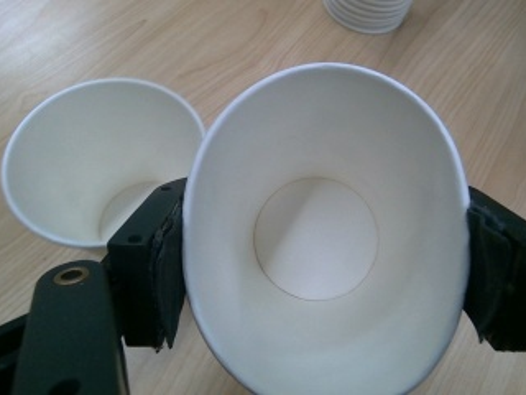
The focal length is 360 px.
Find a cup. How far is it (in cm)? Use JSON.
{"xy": [322, 239], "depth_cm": 13.9}
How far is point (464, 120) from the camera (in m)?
0.27
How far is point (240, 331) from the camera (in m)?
0.09
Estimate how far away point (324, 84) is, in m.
0.10
